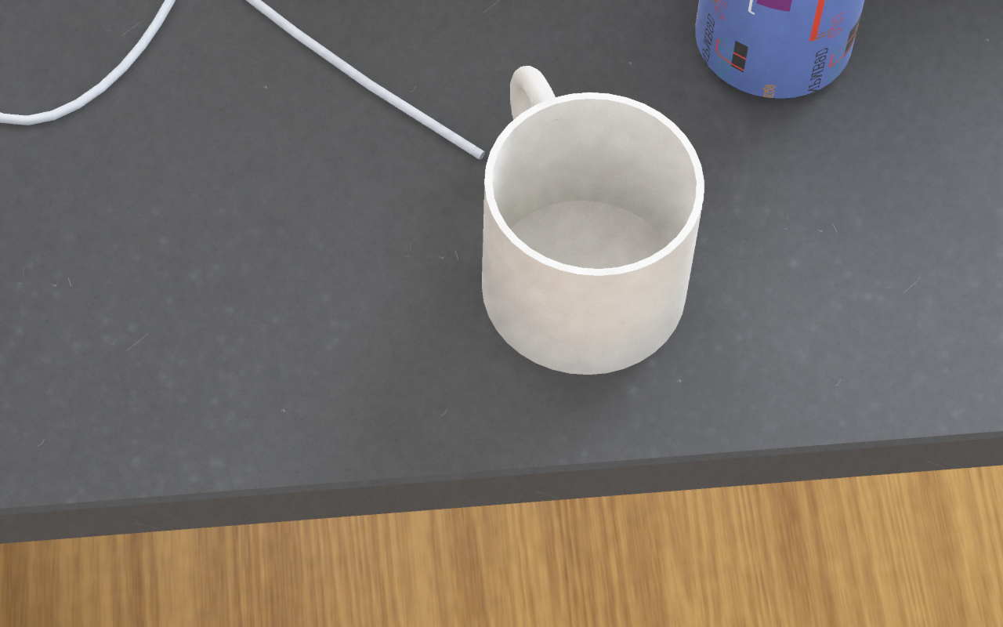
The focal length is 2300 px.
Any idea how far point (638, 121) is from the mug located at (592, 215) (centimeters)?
6.7 centimeters
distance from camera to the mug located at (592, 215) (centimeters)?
98.4 centimeters
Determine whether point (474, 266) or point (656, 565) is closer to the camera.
Point (474, 266)
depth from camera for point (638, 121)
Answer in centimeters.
92.9 centimeters
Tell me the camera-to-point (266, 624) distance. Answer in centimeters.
183.2 centimeters
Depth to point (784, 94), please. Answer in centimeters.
101.3 centimeters
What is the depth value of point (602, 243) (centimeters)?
97.7 centimeters
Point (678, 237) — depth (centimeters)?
89.1 centimeters
